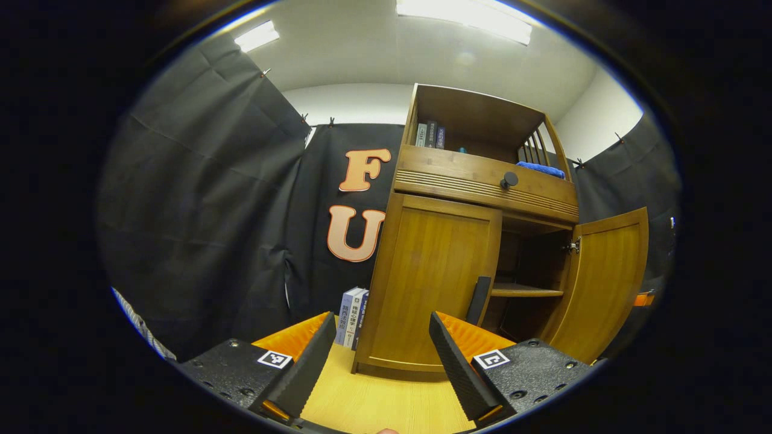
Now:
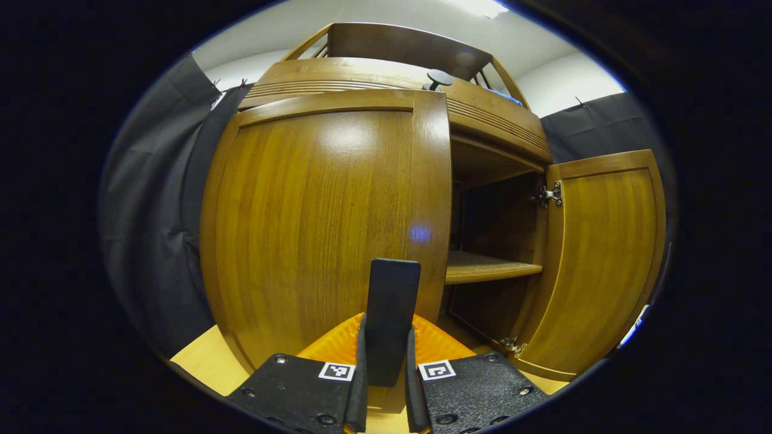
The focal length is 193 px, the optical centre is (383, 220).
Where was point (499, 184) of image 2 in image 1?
[545, 235]
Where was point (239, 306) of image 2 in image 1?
[392, 307]
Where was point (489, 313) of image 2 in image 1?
[529, 327]
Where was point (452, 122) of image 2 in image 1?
[515, 208]
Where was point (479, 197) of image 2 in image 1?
[532, 243]
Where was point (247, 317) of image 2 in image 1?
[396, 313]
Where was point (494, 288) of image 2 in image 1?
[534, 309]
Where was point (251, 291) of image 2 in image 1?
[406, 298]
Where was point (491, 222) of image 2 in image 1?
[538, 262]
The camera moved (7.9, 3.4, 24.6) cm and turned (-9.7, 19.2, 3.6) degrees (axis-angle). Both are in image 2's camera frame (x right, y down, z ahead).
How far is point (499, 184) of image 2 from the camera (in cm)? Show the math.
Match in image 1: (545, 235)
Lens distortion: too large to triangulate
Estimated depth ~ 43.2 cm
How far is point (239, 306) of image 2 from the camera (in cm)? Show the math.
Match in image 1: (392, 307)
Lens distortion: too large to triangulate
Estimated depth ~ 17.2 cm
